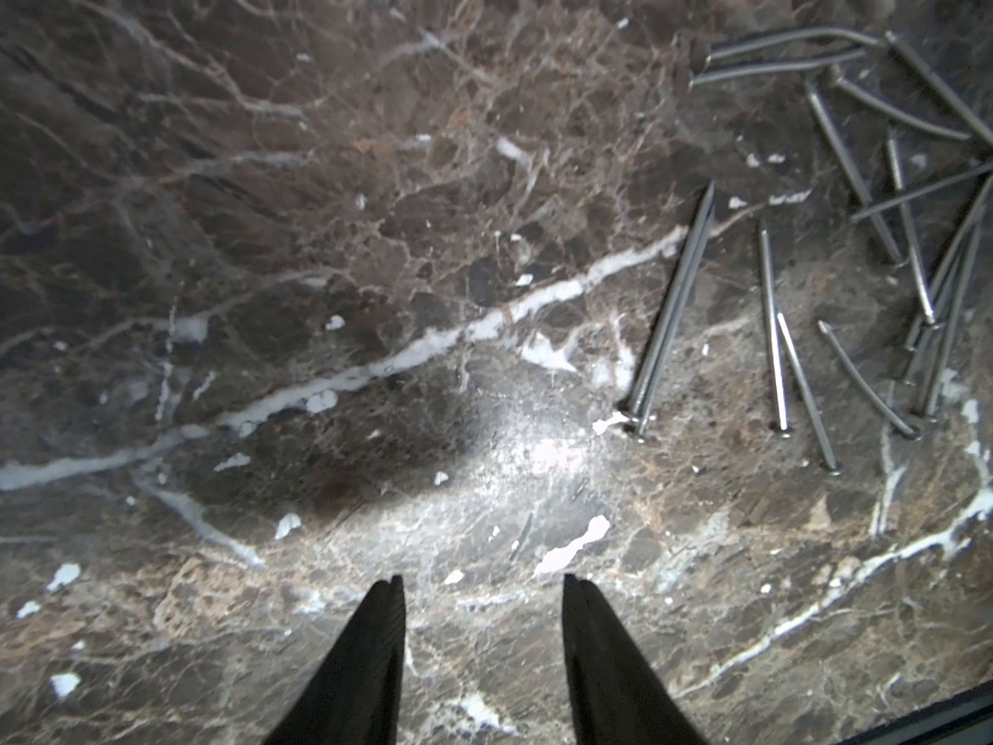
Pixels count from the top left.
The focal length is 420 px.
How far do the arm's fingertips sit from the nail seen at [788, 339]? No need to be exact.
5 in
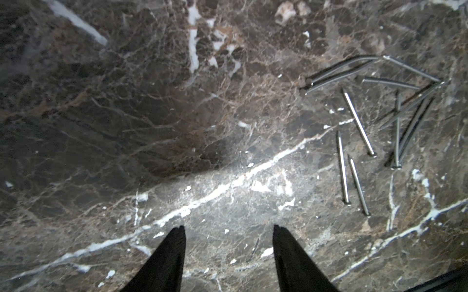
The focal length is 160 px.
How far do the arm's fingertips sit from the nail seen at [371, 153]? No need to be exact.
6 in
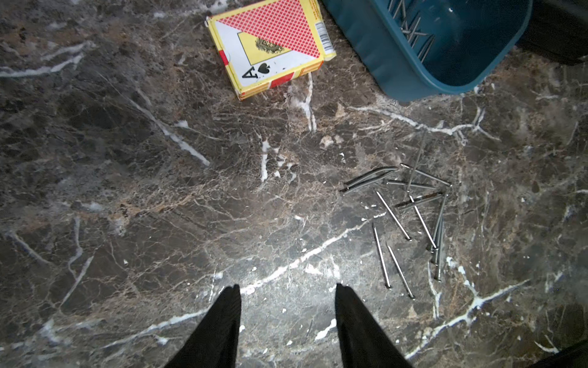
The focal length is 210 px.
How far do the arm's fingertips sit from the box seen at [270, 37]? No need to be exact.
8 in
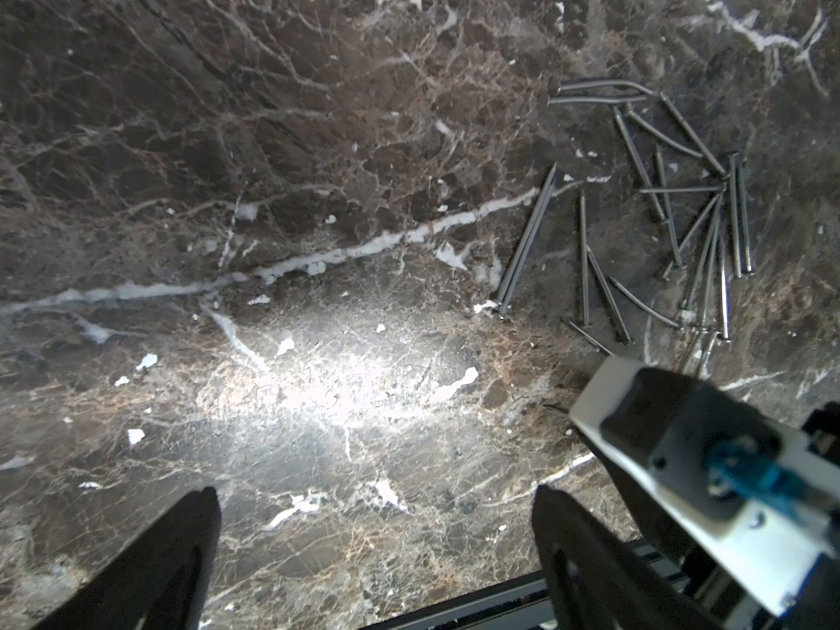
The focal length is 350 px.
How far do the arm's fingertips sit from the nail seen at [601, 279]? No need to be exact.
7 in
